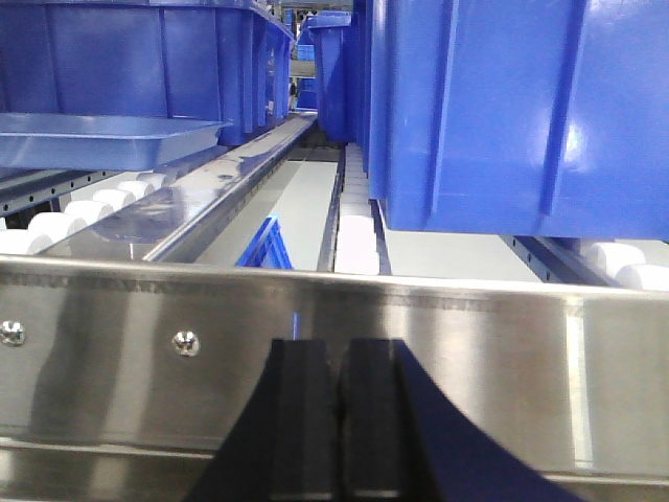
### Camera distance of the spot at pixel (620, 137), in mm? No need to be exact. Just the number.
274

### camera to the spot at pixel (569, 298) distance pls
(in mm) No need to be exact. Just the number.
181

### Tell me which of the spot at pixel (624, 139) and the spot at pixel (260, 75) sits nearer to the lens.
spot at pixel (624, 139)

